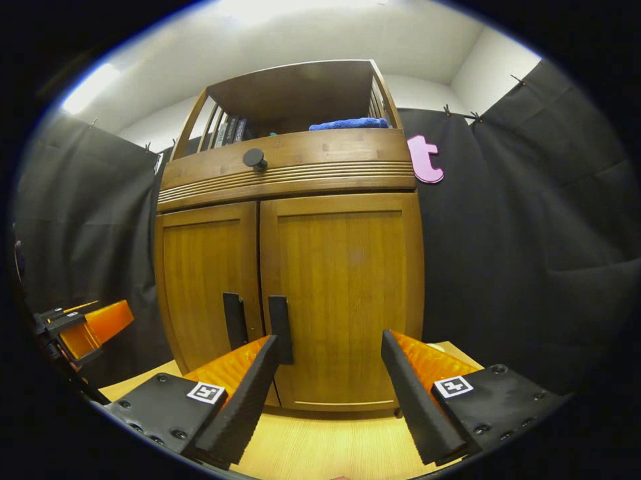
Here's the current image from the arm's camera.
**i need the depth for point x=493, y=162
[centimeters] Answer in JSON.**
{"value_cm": 80.4}

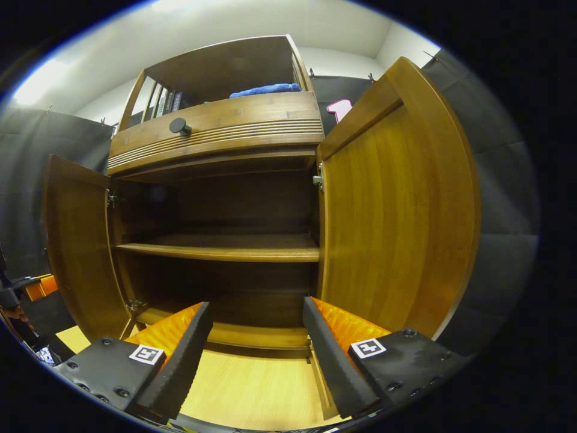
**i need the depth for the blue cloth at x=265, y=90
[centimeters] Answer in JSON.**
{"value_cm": 38.4}

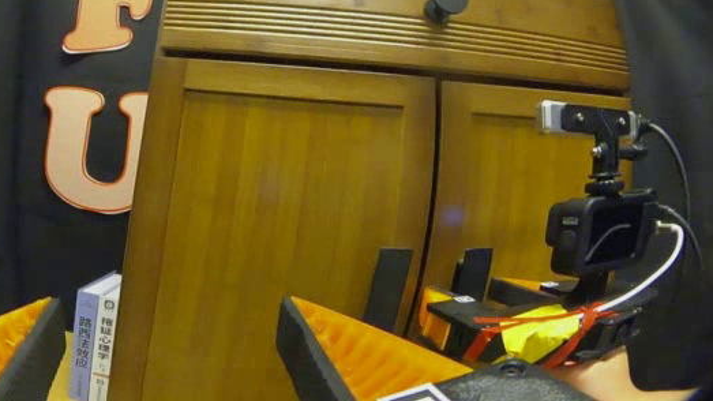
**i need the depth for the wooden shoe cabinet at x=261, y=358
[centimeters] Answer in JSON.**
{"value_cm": 40.1}

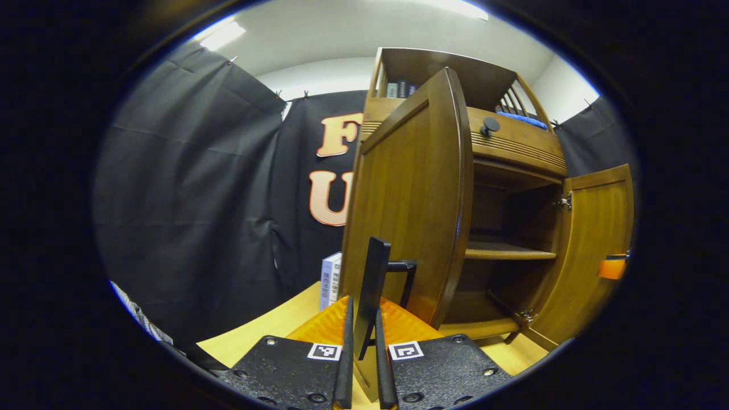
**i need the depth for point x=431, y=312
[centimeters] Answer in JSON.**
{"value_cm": 7.3}

